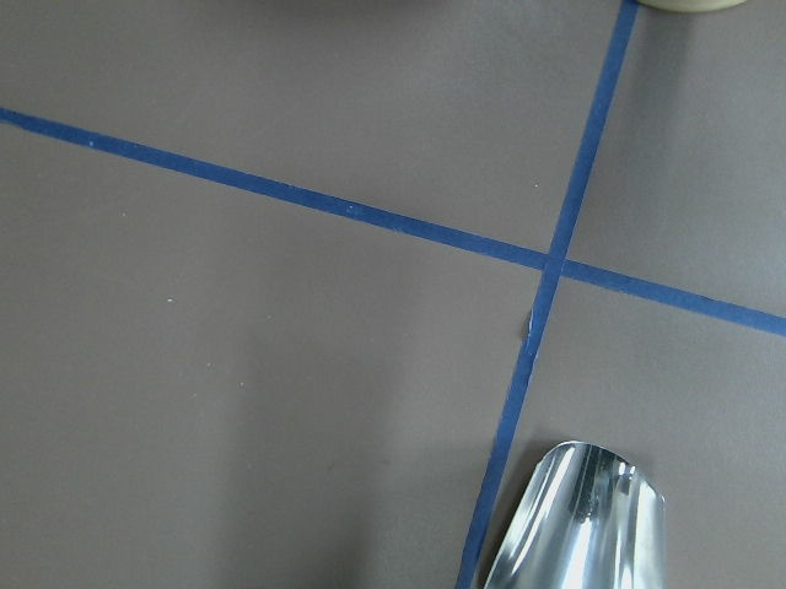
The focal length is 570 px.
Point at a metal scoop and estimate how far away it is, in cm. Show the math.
Pixel: (583, 522)
Opposite edges: (515, 514), (665, 514)
Size in pixels = 665 - 515 = 150 px
Physical size ≈ 8.3 cm
Distance from the camera = focal length * physical size / size in pixels = 570 * 8.3 / 150 = 31.5 cm
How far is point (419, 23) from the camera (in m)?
0.331
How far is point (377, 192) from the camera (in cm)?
33.3
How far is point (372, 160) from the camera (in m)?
0.333
